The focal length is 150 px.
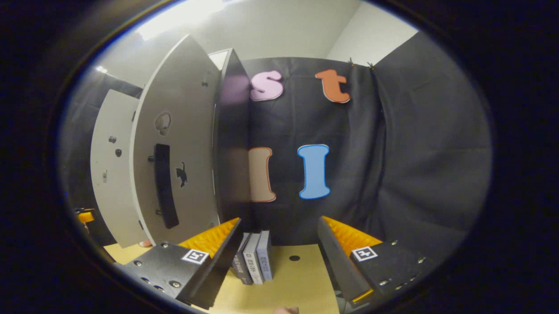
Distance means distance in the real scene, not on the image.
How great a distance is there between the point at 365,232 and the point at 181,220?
40.57 inches

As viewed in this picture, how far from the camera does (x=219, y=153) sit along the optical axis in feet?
1.343

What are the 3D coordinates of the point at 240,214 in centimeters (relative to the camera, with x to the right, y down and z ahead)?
(-16.3, 27.5, 54.1)

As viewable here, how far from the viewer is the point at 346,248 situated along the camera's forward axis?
0.077 m

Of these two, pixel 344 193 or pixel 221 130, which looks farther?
pixel 344 193

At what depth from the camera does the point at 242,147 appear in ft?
2.131

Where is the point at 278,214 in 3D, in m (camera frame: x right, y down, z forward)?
(-0.006, 0.366, 0.740)

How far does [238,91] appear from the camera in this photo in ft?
1.860

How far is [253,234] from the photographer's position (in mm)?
514

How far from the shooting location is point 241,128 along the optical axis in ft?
2.062

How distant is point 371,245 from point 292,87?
86.4 centimetres

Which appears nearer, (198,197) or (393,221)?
(198,197)

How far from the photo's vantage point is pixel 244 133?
0.679 meters

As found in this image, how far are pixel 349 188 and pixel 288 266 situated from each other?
585 mm

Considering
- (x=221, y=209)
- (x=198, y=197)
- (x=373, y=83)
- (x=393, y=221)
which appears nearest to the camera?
(x=198, y=197)

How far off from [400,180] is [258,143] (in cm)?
82.8

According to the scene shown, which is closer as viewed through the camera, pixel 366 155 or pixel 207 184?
pixel 207 184

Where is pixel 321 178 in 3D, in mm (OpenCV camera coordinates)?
(224, 128, 735)

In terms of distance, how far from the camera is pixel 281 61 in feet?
2.498

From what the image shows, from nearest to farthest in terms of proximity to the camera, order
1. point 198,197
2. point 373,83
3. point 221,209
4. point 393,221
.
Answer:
point 198,197, point 221,209, point 393,221, point 373,83

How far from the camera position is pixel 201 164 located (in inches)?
13.29

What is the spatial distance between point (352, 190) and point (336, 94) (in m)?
0.646

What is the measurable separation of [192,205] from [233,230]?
233 mm
